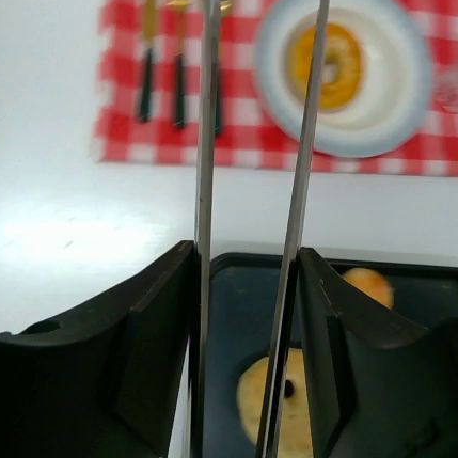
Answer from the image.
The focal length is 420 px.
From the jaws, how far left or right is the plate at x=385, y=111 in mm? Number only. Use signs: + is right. +145
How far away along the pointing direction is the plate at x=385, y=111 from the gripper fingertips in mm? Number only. 305
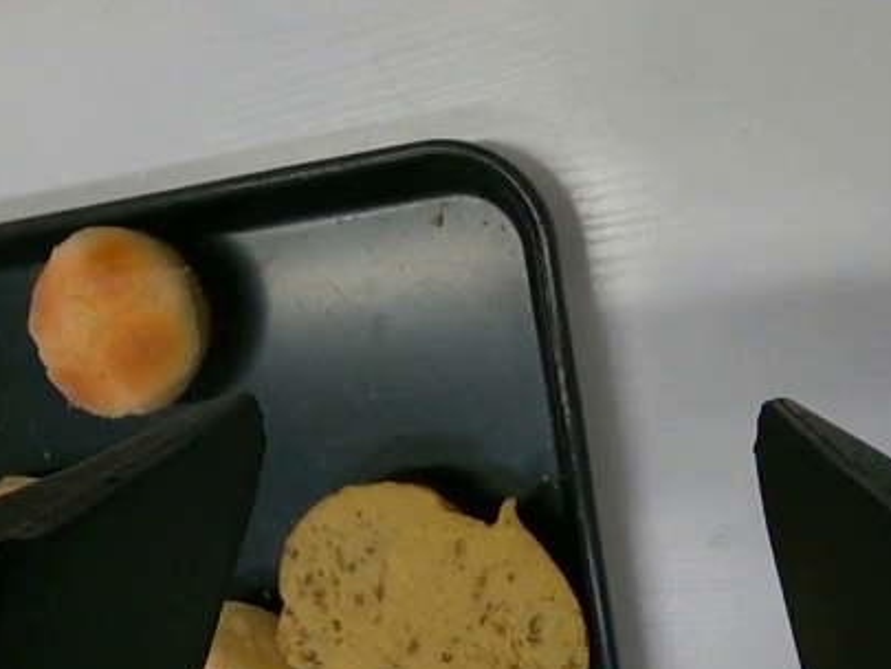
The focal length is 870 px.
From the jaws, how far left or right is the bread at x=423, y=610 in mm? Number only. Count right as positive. -33
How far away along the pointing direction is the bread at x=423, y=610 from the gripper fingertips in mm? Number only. 26
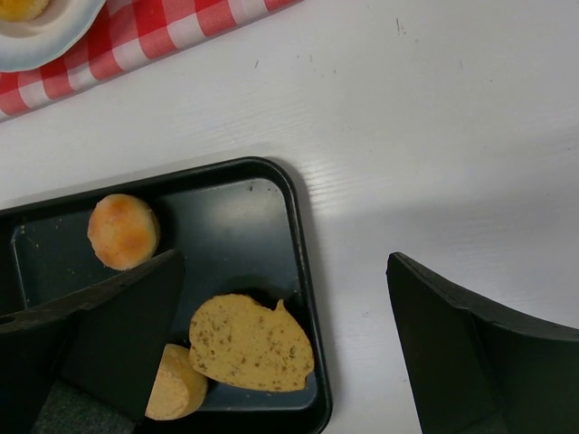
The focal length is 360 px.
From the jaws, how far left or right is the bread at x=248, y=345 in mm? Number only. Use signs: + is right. -35
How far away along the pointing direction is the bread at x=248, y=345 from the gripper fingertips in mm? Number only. 24
